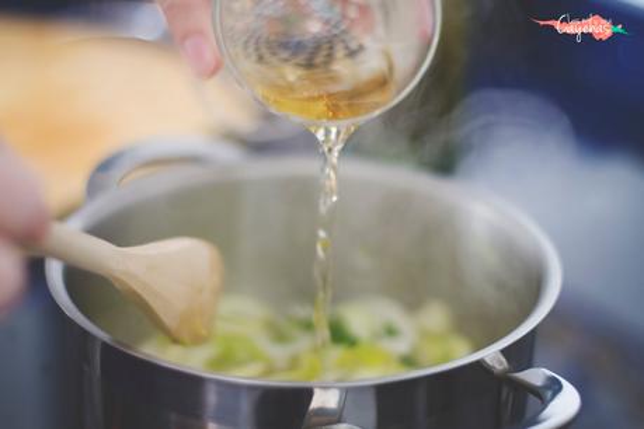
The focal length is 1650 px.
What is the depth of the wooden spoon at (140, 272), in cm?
72.1
